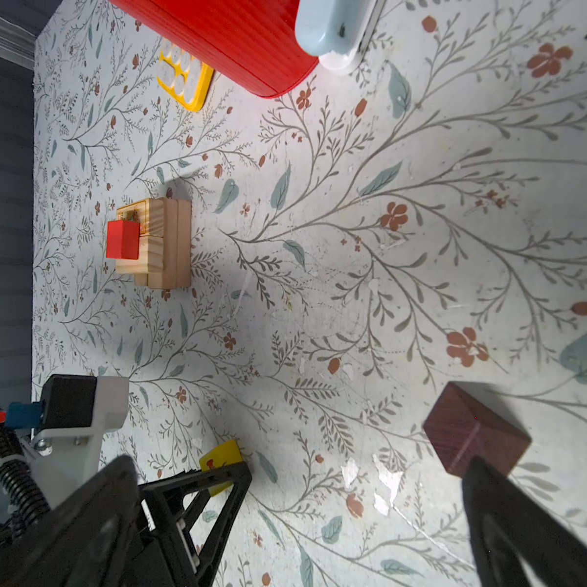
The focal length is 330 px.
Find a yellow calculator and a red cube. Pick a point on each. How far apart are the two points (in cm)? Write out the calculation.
Yellow calculator: at (185, 76), depth: about 29.9 cm
Red cube: at (123, 229), depth: about 27.0 cm
Difference across the image: about 14.1 cm
Depth difference = 29.9 - 27.0 = 2.9 cm
Total distance = sqrt(difference across the image^2 + depth difference^2) = sqrt(14.1^2 + 2.9^2) = 14.4 cm
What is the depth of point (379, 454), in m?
0.193
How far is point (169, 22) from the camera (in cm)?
17.7
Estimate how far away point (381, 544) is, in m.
0.191
